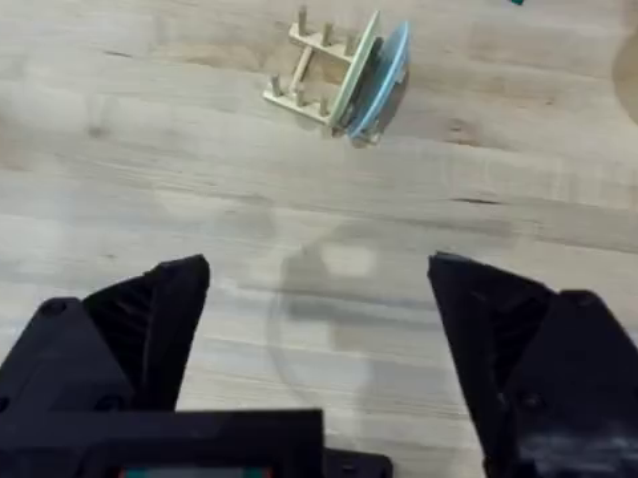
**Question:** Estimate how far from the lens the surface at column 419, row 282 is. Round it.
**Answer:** It's 0.51 metres away.

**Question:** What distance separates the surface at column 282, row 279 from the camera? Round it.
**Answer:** Its depth is about 0.51 metres.

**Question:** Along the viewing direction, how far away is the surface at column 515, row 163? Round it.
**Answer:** 0.52 metres from the camera.

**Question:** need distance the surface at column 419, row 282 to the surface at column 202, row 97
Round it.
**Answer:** About 0.30 metres.

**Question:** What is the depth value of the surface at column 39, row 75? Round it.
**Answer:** Roughly 0.50 metres.

